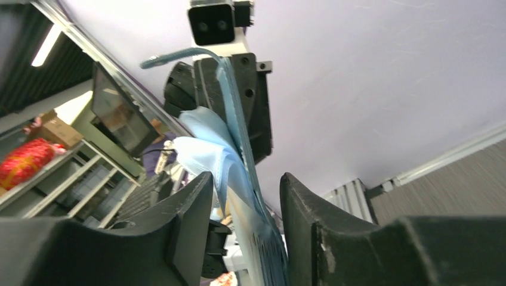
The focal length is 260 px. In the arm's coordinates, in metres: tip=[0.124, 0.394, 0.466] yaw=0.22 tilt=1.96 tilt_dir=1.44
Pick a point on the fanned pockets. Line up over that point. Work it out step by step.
Fanned pockets: pixel (230, 173)
Spot straight below the gripper: (257, 191)
Gap right in the picture ≈ -0.006 m
Gap up in the picture ≈ 0.002 m
Picture right, in the arm's axes = (cos(yaw), sin(yaw)) = (cos(0.22), sin(0.22)) = (0.976, 0.218)
Picture up, in the arm's axes = (-sin(yaw), cos(yaw)) = (-0.218, 0.976)
Move = gap right · picture right + gap up · picture up = -0.006 · (0.976, 0.218) + 0.002 · (-0.218, 0.976) = (-0.006, 0.001) m
New position = tip + move = (0.124, 0.394) + (-0.006, 0.001) = (0.118, 0.395) m
Length of the move = √((-0.006)² + 0.001²) = 0.006 m
Lined up before moving (within 0.02 m)? 0.006 < 0.02, so yes
